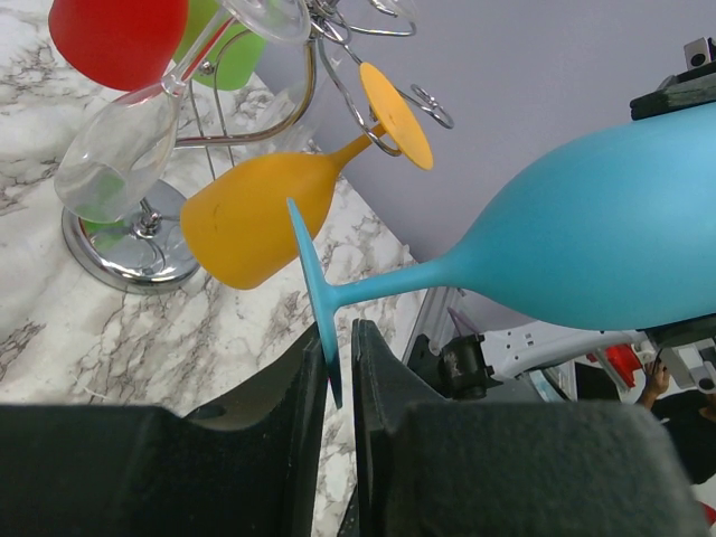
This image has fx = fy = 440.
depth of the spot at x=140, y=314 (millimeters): 450
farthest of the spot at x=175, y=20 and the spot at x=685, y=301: spot at x=175, y=20
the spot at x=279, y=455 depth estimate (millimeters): 65
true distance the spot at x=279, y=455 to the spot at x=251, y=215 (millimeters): 245
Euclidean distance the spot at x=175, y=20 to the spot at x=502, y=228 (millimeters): 297
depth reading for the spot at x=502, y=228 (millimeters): 159
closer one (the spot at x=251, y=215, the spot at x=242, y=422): spot at x=242, y=422
